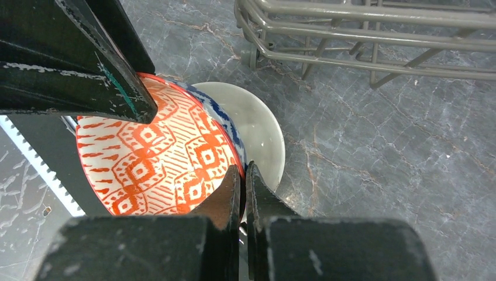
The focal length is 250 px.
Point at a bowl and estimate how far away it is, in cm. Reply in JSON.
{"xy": [252, 116], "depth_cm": 21.5}
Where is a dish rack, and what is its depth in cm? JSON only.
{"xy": [347, 33], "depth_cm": 12.7}
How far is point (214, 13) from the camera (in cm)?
27.5
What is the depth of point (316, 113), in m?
0.26
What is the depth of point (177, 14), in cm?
27.8
